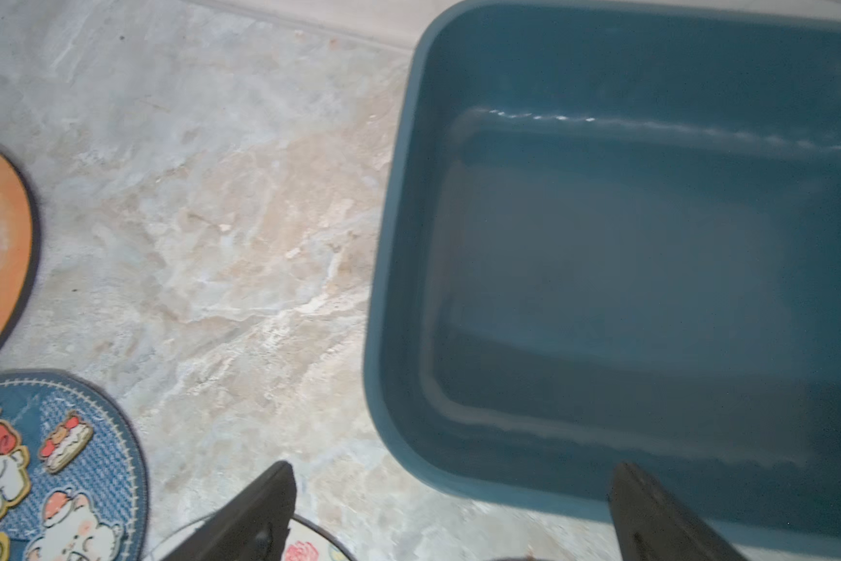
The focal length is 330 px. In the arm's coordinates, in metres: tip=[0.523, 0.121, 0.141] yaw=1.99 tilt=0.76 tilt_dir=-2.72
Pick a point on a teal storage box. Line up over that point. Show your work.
Teal storage box: pixel (654, 258)
Spot straight below the gripper: (455, 428)
Offset right in the image ≈ 0.136 m
Offset up in the image ≈ 0.105 m
Image right, in the arm's axes = (cos(yaw), sin(yaw)) = (cos(1.99), sin(1.99)) = (-0.407, 0.913)
Image up, in the arm's axes = (-sin(yaw), cos(yaw)) = (-0.913, -0.407)
Move = offset right × image right + offset up × image up = 0.136 × (-0.407, 0.913) + 0.105 × (-0.913, -0.407) = (-0.151, 0.081) m
Target = tip + move = (0.523, 0.121) + (-0.151, 0.081) = (0.372, 0.202) m
Length of the move = √((-0.151)² + 0.081²) = 0.171 m
Lined up before the move (within 0.02 m)? 0.171 ≥ 0.02, so no
